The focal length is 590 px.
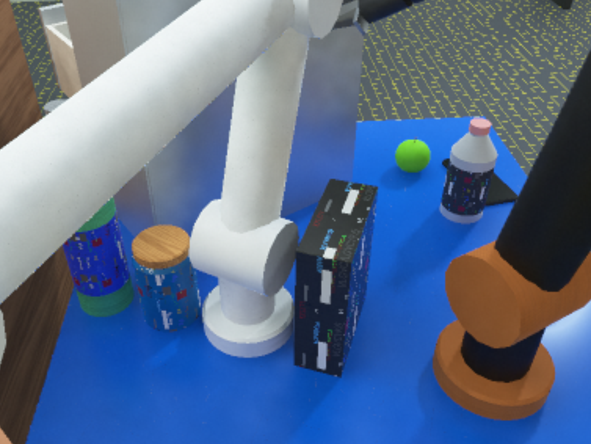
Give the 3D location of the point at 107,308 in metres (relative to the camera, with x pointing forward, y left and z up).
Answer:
(0.794, 0.257, -0.118)

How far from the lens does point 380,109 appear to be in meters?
2.687

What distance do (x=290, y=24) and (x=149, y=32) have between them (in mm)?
189

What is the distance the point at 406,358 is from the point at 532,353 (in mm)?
151

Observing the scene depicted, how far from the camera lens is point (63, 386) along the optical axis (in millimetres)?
710

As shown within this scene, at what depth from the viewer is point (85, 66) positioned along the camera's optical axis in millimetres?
817

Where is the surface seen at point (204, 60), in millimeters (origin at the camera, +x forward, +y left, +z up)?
(468, 72, 128)

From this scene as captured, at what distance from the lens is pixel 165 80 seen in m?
0.436

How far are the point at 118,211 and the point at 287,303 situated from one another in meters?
0.358

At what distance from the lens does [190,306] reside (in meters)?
0.769

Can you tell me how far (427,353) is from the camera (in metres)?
0.763

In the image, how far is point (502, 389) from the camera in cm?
68.0

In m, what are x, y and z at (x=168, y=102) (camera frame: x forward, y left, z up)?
(0.435, 0.094, 0.088)

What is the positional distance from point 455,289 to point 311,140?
377 mm

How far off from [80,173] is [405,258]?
24.50 inches

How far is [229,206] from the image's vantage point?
67.0cm

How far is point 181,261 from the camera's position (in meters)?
0.721
